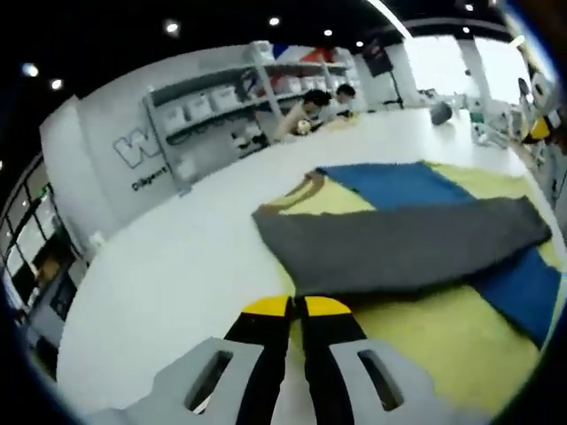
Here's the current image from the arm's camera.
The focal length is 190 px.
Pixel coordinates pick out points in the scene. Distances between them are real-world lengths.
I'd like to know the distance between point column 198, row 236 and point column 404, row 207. 323mm
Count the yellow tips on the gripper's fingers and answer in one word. Two
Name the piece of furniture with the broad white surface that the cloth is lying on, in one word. Table
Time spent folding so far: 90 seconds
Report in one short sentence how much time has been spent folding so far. So far, 90 seconds have been spent folding.
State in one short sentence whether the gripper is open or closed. The gripper is closed.
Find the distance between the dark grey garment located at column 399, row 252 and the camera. 141mm
